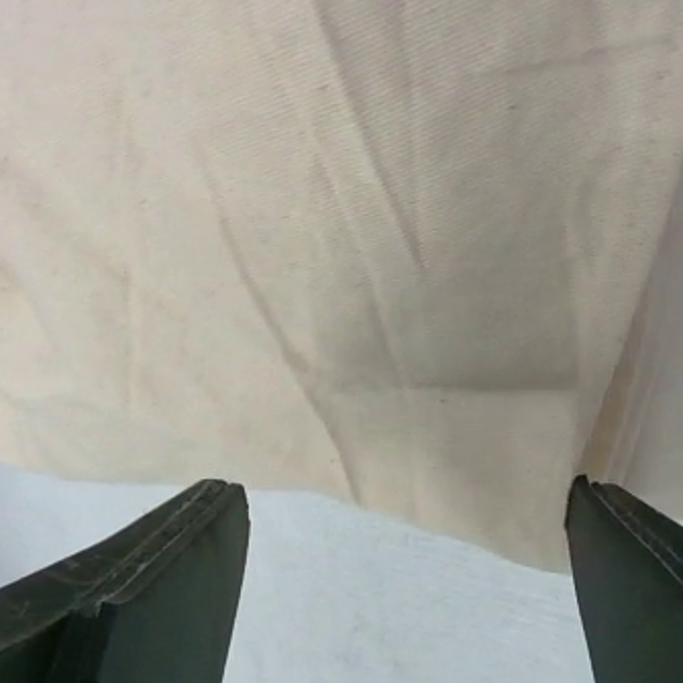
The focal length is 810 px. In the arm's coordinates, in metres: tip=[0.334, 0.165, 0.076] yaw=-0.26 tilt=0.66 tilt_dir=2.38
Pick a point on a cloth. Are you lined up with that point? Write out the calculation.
Cloth: pixel (282, 194)
Going straight down, the gripper lands at: (477, 409)
Error right in the image ≈ -0.036 m
Error up in the image ≈ 0.045 m
Image right, in the arm's axes = (cos(yaw), sin(yaw)) = (cos(-0.26), sin(-0.26)) = (0.966, -0.257)
Image up, in the arm's axes = (-sin(yaw), cos(yaw)) = (0.257, 0.966)
Move = error right · image right + error up · image up = -0.036 · (0.966, -0.257) + 0.045 · (0.257, 0.966) = (-0.023, 0.053) m
Target = tip + move = (0.334, 0.165) + (-0.023, 0.053) = (0.311, 0.218) m
Distance to move = √((-0.023)² + 0.053²) = 0.058 m
Lined up (within 0.02 m)? 0.058 ≥ 0.02, so no
